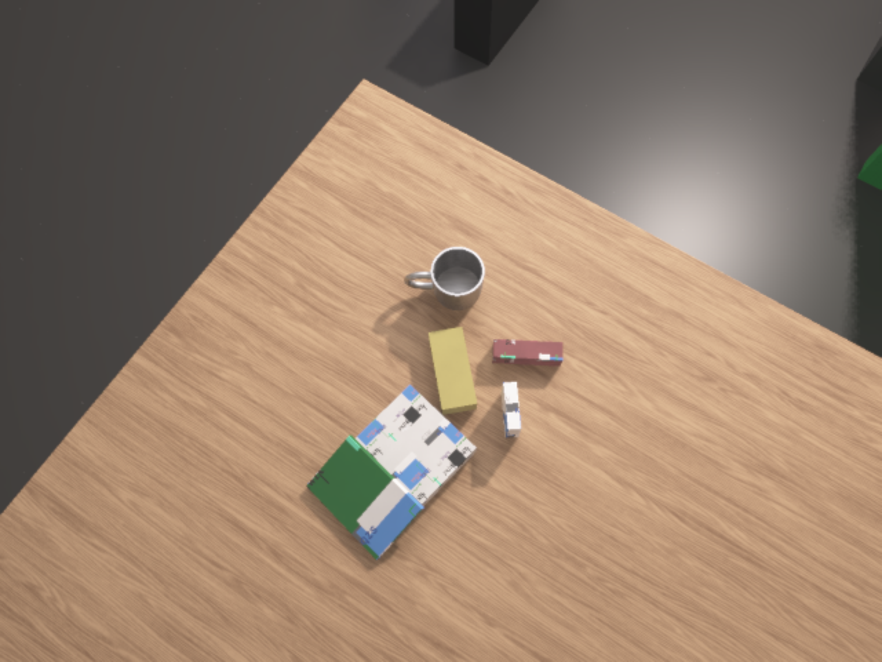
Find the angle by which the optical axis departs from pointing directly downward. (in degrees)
20°.

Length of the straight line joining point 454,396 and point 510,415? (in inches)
3.1 inches.

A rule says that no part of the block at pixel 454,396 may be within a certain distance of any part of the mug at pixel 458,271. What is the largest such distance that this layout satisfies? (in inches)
1.3 inches.

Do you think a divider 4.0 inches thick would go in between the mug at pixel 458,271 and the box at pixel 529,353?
No.

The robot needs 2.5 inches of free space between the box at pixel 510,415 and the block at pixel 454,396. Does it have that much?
No.

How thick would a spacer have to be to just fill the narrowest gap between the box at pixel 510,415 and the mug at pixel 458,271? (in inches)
4.9 inches.

